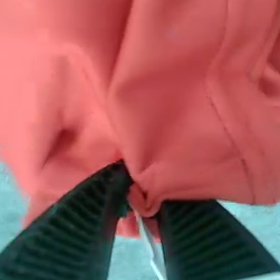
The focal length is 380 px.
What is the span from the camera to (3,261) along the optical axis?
9.0cm

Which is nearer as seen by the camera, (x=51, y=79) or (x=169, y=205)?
(x=169, y=205)

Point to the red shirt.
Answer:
[178, 72]

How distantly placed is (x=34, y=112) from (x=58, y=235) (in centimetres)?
9.6

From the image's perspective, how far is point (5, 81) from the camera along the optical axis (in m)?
0.181

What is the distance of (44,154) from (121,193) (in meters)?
0.082

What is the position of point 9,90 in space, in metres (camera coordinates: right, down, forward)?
(-0.061, -0.024, 0.182)

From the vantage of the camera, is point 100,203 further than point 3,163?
No

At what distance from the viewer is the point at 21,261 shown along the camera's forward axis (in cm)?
9.0

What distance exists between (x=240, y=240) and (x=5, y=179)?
161 millimetres

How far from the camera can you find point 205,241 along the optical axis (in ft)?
0.311

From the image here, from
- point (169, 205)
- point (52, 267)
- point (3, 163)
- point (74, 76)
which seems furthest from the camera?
point (3, 163)

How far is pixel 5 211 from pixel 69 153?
0.074 meters

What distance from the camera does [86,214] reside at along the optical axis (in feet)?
0.340

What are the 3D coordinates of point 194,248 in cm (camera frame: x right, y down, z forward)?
(1.3, 2.6, 9.3)

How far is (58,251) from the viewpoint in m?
0.092

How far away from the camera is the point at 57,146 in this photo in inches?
7.38

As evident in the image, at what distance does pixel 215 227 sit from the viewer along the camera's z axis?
98mm
